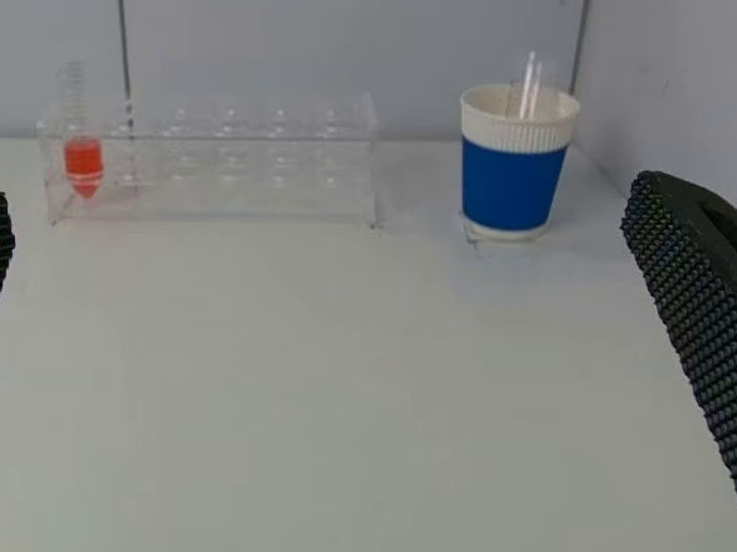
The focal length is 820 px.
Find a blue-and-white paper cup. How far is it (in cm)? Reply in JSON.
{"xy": [515, 149], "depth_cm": 51.9}
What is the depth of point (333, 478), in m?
0.362
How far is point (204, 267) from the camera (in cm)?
52.9
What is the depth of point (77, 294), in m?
0.502
